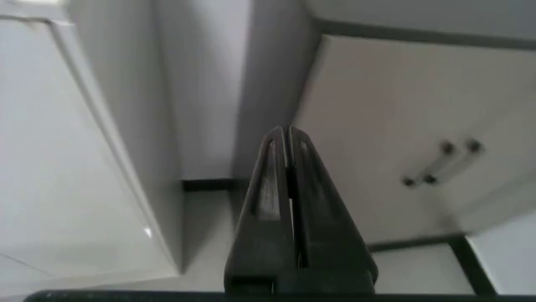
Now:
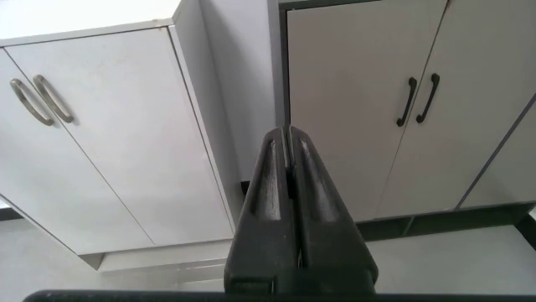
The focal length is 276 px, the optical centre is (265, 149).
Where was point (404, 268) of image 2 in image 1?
out of view
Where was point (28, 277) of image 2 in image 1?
out of view
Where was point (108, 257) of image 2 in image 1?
out of view
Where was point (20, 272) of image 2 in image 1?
out of view
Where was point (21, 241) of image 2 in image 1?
out of view
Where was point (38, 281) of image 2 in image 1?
out of view
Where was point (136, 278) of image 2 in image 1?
out of view
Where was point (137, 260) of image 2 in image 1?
out of view
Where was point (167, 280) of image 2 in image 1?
out of view
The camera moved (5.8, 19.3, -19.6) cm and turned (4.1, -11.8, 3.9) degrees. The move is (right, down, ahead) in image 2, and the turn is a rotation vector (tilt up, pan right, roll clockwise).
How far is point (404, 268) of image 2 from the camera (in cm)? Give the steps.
Match in image 1: out of view, so can't triangulate
Depth ≈ 93.0 cm
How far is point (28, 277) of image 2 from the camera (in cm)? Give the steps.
Match in image 1: out of view, so can't triangulate
Depth ≈ 98.7 cm
